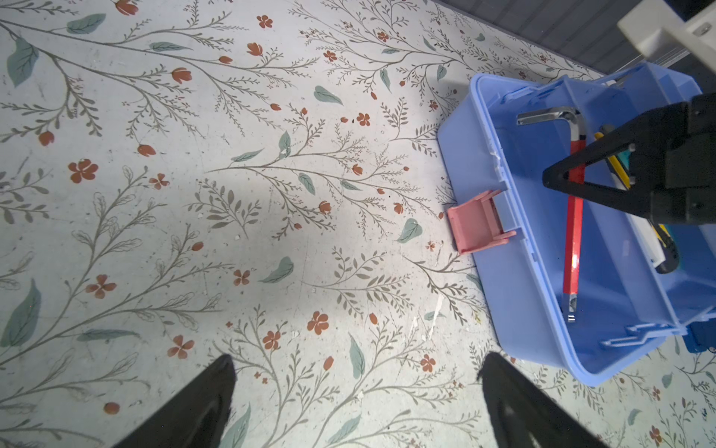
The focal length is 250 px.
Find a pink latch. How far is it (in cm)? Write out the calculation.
Pixel: (478, 234)
Edges: (453, 234), (498, 216)
Apparent span = √((498 - 453)² + (234 - 216)²) = 48 px
Physical span ≈ 4.7 cm
Depth = focal length · physical span / apparent span = 250 · 4.7 / 48 = 24.5 cm
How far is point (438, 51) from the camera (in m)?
0.360
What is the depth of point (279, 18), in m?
0.277
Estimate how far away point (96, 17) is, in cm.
21.1
